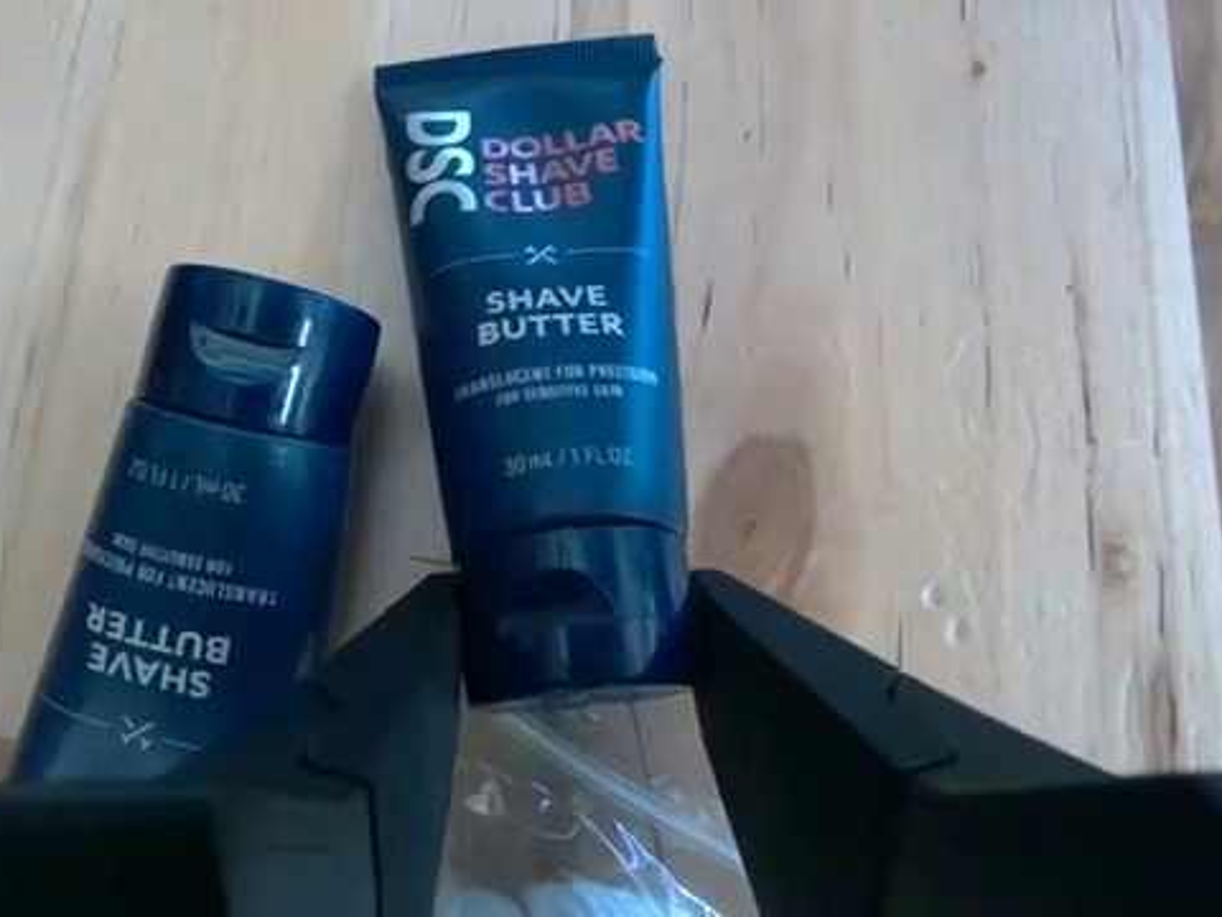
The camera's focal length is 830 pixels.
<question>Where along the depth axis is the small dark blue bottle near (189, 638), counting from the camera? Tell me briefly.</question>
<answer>About 100 millimetres from the camera.</answer>
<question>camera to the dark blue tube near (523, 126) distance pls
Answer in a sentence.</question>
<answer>I'd estimate 118 millimetres.</answer>
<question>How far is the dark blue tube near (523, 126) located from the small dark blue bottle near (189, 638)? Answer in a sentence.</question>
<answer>I get 82 millimetres.</answer>
